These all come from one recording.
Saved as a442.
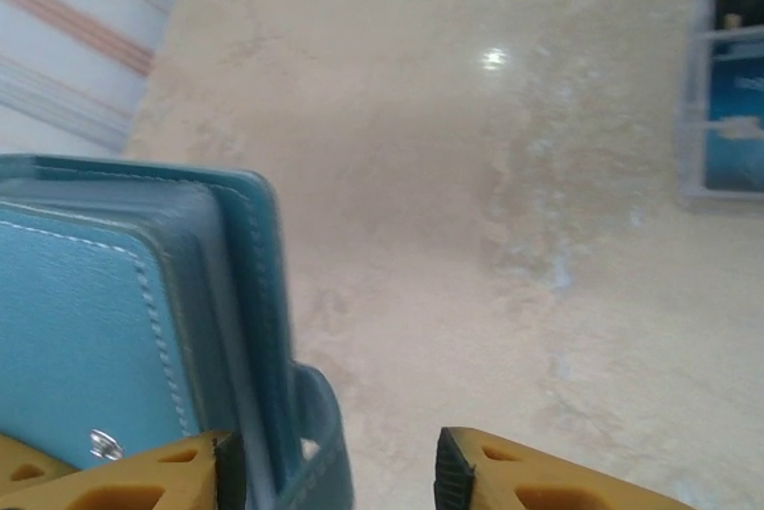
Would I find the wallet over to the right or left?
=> left
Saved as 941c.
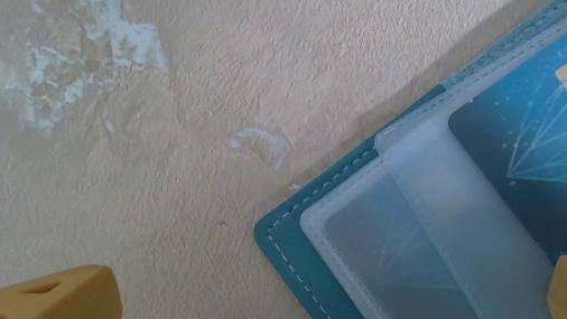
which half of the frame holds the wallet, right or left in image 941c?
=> right
